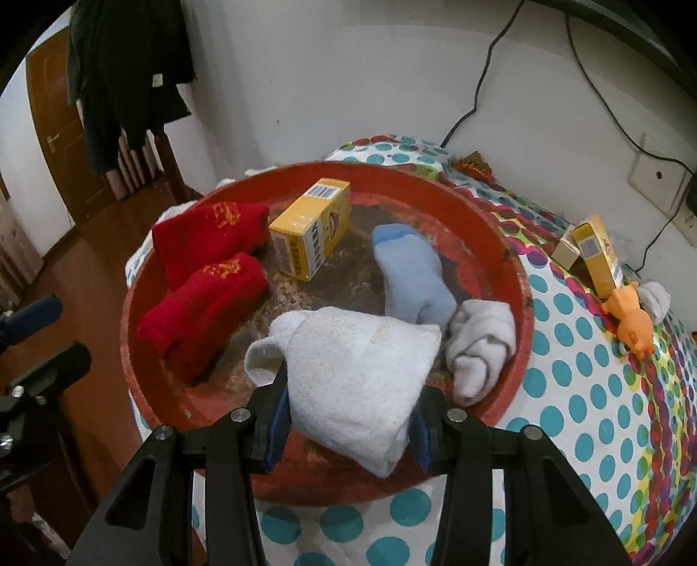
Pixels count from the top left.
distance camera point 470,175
Around 34.7 centimeters.
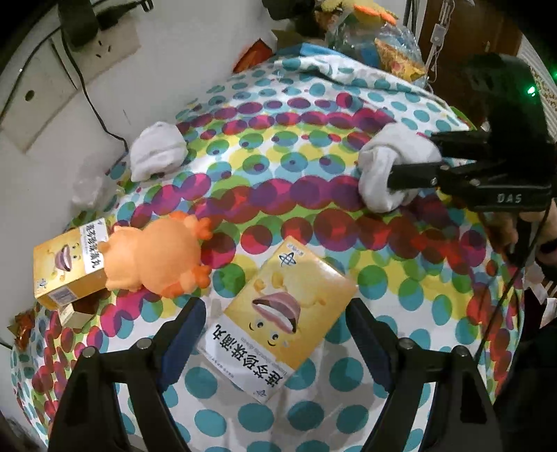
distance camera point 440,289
Around 13.1 centimeters.
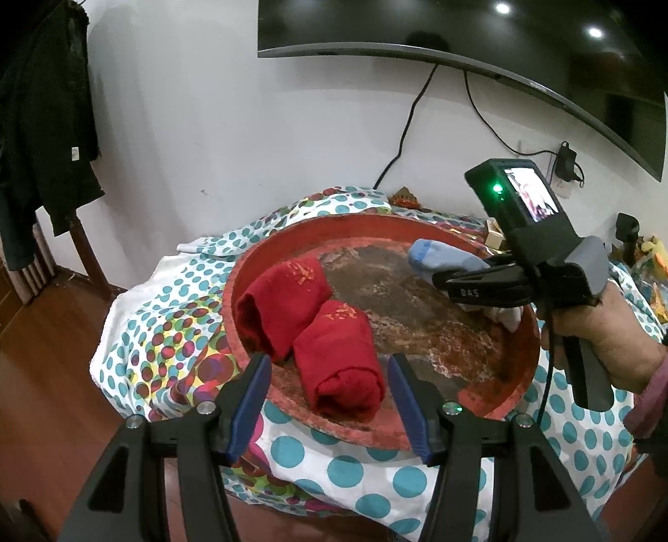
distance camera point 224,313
Around 20.4 centimeters.
